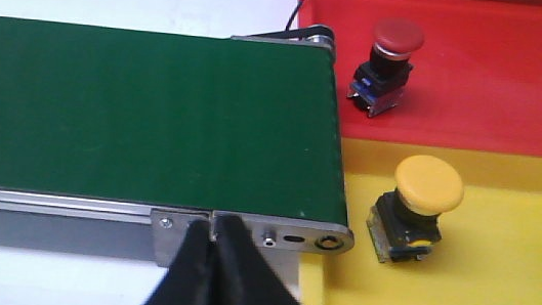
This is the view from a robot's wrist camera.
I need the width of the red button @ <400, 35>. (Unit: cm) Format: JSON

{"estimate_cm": 3.5}

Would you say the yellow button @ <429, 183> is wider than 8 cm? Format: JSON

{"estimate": false}

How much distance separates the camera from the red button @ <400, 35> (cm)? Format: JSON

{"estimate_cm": 36.8}

